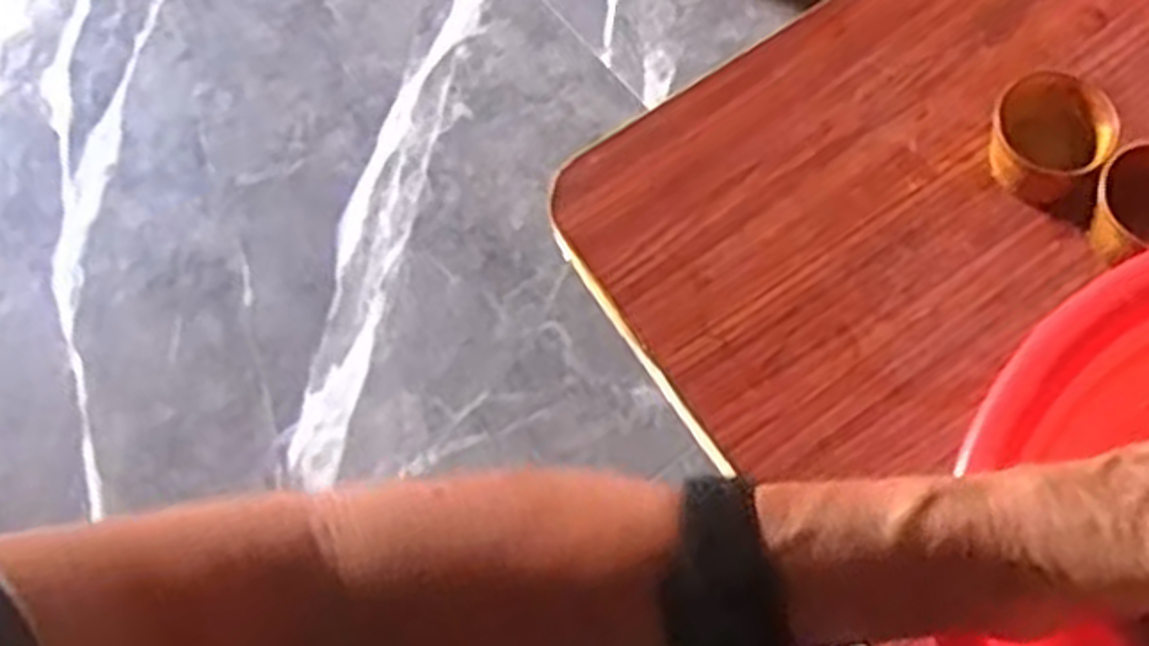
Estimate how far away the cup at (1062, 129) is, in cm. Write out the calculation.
Opposite edges: (1047, 70), (1047, 204)
Real size ≈ 6.1 cm
Size in pixels = 204 - 70 = 134 px
Focal length ≈ 1190 px
Depth = focal length · real size / size in pixels = 1190 · 6.1 / 134 = 54.2 cm
